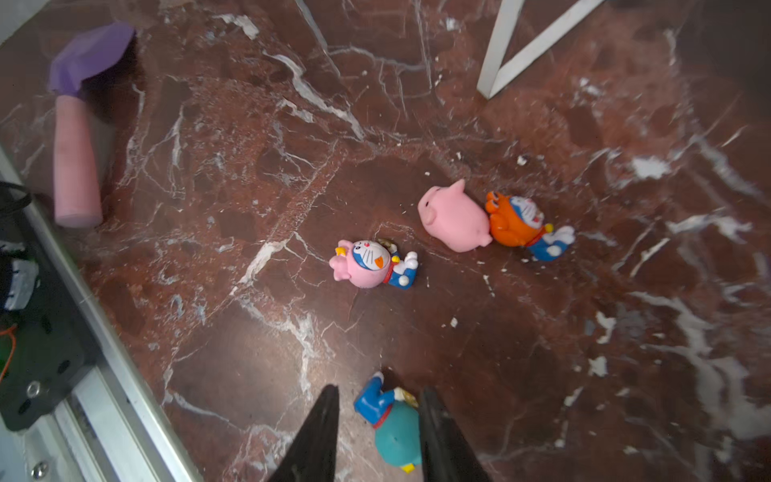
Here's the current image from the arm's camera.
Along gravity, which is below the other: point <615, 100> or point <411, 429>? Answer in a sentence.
Of point <615, 100> and point <411, 429>, point <615, 100> is lower.
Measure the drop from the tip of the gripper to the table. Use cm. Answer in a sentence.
To bring its tips level with the table, the hand must descend 8.3 cm.
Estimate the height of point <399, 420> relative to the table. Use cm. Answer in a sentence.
Relative to the table, the height of point <399, 420> is 2.2 cm.
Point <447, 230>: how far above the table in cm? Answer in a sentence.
Relative to the table, the height of point <447, 230> is 2.1 cm.
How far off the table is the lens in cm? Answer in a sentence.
The lens's height over the table is 18.5 cm.
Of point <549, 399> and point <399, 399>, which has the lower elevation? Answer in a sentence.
The one that's lower is point <549, 399>.
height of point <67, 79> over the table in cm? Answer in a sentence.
Point <67, 79> is 2.5 cm above the table.
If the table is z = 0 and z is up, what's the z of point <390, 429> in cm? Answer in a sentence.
Relative to the table, the height of point <390, 429> is 2.3 cm.
